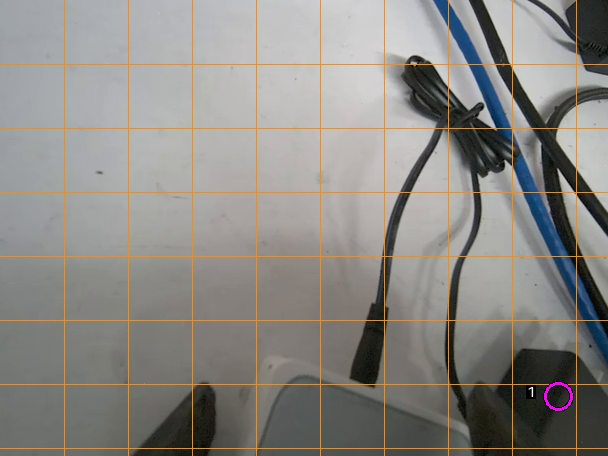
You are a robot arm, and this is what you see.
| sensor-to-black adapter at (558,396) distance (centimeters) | 11.7 |
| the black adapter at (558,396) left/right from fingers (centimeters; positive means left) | -7.7 |
